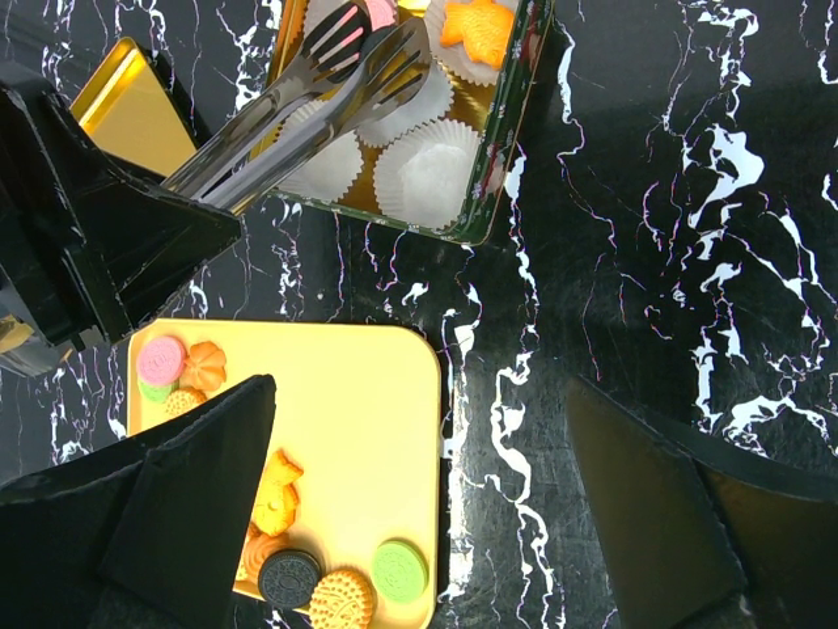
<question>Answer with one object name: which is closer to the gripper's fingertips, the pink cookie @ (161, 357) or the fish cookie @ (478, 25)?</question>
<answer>the fish cookie</answer>
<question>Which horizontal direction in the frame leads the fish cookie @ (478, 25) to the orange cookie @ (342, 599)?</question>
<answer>left</answer>
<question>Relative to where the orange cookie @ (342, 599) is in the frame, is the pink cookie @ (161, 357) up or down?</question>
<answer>up</answer>
